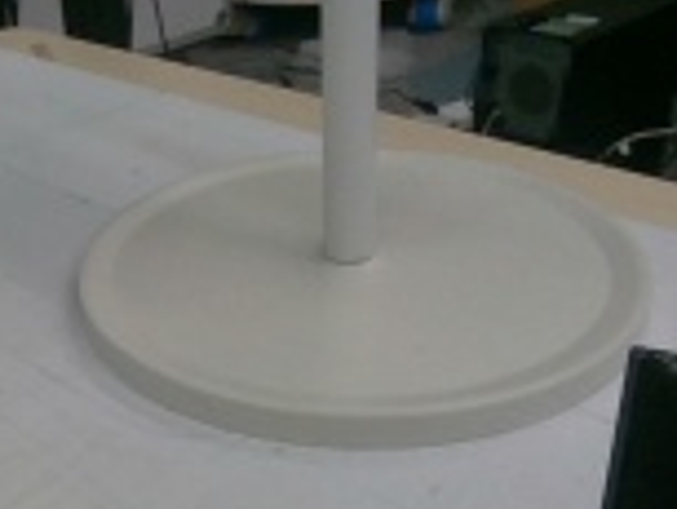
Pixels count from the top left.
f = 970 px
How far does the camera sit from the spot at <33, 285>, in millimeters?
Estimated at 380 millimeters.
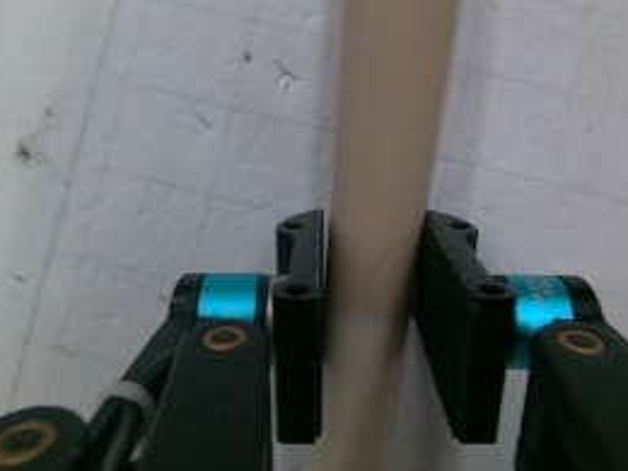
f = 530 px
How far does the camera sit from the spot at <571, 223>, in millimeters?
Estimated at 111 millimeters.
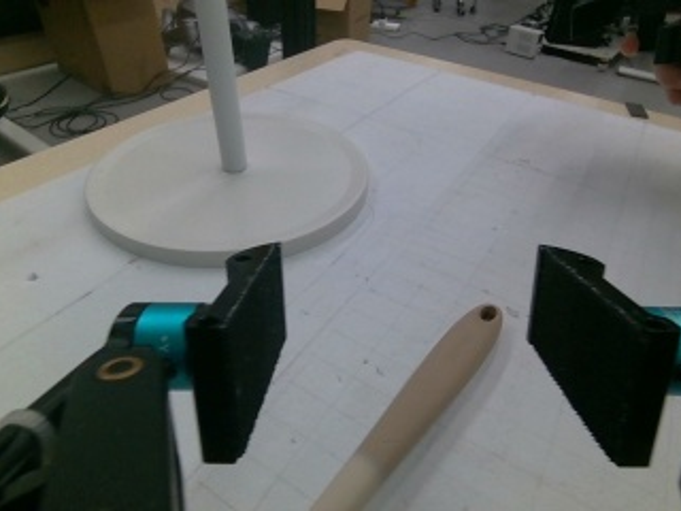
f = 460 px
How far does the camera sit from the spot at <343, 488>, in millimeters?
Estimated at 189 millimeters.
